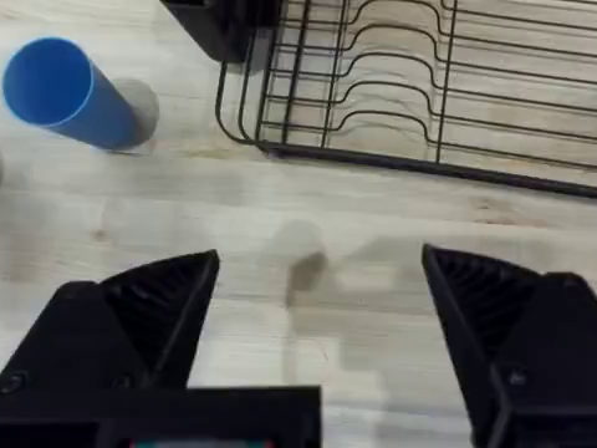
Query: How far off is the spot at [476, 278] from whoever took this picture, in centimeters?
Result: about 15.6 cm
Query: I want to know how far the spot at [577, 37] is from the camera. Measure in centimeters.
Result: about 44.1 cm
Query: How far would I have to move to get from the spot at [319, 108] to the spot at [577, 37] in a straight line, in centimeters?
Result: about 26.7 cm
Query: Compute the depth of the spot at [319, 108] in camera coordinates. Measure in centimeters.
Result: about 45.3 cm
Query: what is distance between the spot at [476, 278] and the spot at [281, 349]
Measure in centimeters.
Result: about 30.1 cm
Query: please estimate depth for the spot at [460, 424]
Measure in centimeters.
Result: about 40.8 cm
Query: Calculate the distance from the spot at [460, 424] to the spot at [513, 90]. Measure in centimeters.
Result: about 32.2 cm
